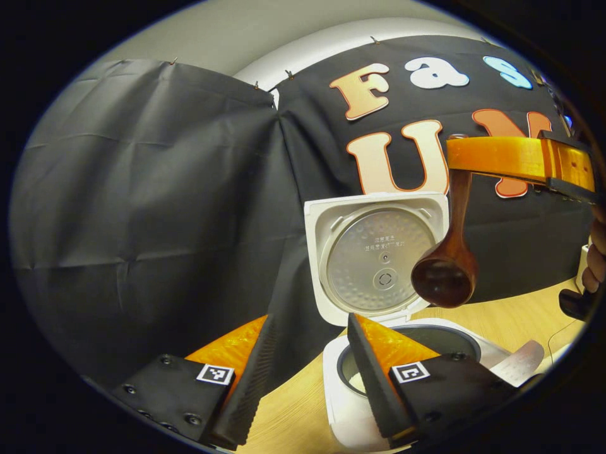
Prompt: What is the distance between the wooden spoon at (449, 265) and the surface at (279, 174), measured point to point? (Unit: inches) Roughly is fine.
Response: My estimate is 30 inches.

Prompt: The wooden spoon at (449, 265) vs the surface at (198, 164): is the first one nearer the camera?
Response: Yes.

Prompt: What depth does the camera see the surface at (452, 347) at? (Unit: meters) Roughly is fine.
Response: The surface at (452, 347) sits about 0.19 meters away.

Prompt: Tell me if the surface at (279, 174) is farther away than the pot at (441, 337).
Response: Yes.

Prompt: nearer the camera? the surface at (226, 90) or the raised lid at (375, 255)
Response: Closer: the raised lid at (375, 255)

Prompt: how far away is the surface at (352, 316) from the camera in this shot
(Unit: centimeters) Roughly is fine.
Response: That's 14 centimeters.

